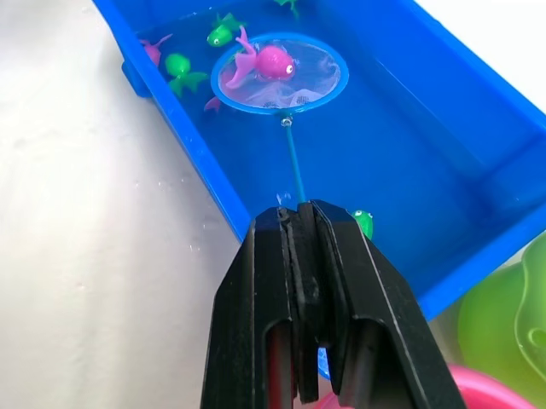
### how much deeper in the frame is pixel column 77, row 129 than pixel column 496, row 147
0.047m

### how much deeper in the frame is pixel column 107, row 272 than pixel column 351, row 256
0.145m

### how much deeper in the frame is pixel column 147, row 47 than pixel column 130, row 272
0.049m

### How far is pixel column 361, row 205 from where the picture was taken?
0.212m

### Between pixel column 77, row 129 and pixel column 351, row 256, what's the distance?
0.263m

